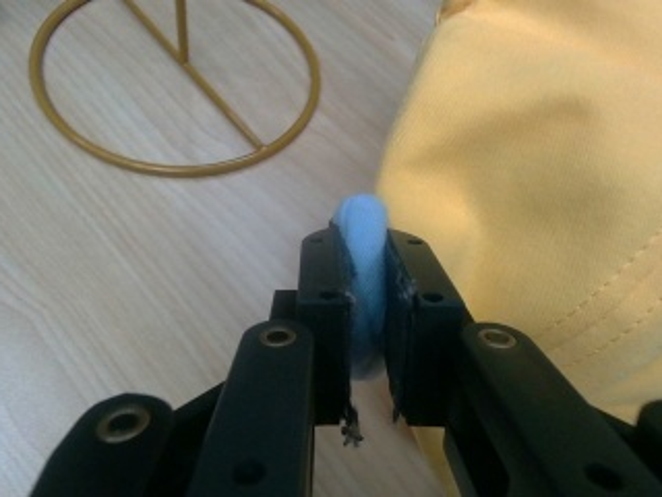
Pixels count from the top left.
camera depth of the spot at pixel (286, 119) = 25.9 cm
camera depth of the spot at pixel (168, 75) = 25.5 cm
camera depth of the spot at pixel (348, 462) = 18.3 cm
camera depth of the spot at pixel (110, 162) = 21.9 cm
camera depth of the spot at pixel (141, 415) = 5.7 cm
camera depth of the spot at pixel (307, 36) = 29.5 cm
